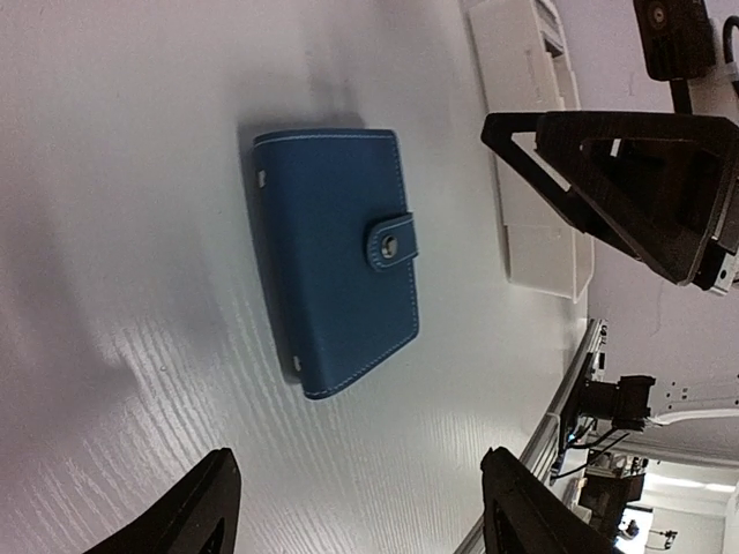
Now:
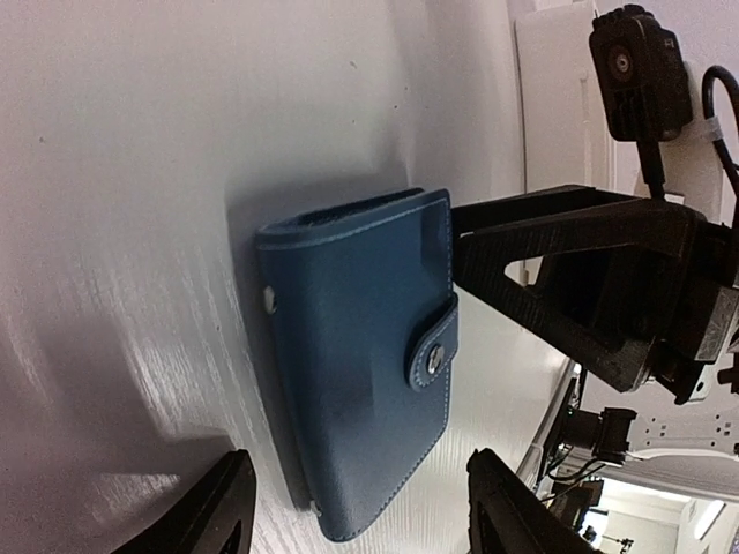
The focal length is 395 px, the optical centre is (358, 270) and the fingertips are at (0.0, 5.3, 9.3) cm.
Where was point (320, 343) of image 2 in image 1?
[295, 207]
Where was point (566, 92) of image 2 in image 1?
[517, 63]
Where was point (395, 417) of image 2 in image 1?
[360, 289]
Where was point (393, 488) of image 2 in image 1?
[366, 363]
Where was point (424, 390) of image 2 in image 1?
[383, 272]
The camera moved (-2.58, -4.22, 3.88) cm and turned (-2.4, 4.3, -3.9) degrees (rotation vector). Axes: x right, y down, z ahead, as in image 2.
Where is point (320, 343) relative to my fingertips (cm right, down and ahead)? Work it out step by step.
Match in image 1: (295, 207)
Lens distortion: small
Without the rotation = (295, 207) rotated by (2.4, -4.3, 3.9) degrees = (269, 184)
Shift in y = 184 − 343 = -159 px
Pixels from centre = 184 − 270 = -86 px
Depth = (focal length × move down − pixels from centre × move ahead) / shift = (395 × (-4.22) − (-86) × 3.88) / (-159) = (-1666.9 − (-333.68)) / (-159) = -1333.22 / (-159) = 8.4 cm
Right of the camera = (x − centre x) × depth / focal length = (320 − 358) × 8.4 / 395 = -0.8 cm
Down from the camera = (y − centre y) × depth / focal length = (343 − 270) × 8.4 / 395 = 1.6 cm
Offset = (right, down, depth) − fingertips = (-0.8, 1.6, 8.4) − (0.0, 5.3, 9.3) = (-0.8, -3.7, -0.9) cm
Would the fingertips close on that exact spot? no
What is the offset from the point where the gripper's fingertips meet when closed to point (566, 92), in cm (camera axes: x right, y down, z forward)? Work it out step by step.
Match in image 1: (517, 63)
Lens distortion: too large to triangulate
Depth by eye ≈ 22.1 cm
Right of the camera ≈ 13.9 cm
Down from the camera ≈ -11.9 cm
Offset = (right, down, depth) − fingertips = (13.9, -11.9, 22.1) − (0.0, 5.3, 9.3) = (13.9, -17.2, 12.8) cm
Would the fingertips close on that exact spot? no
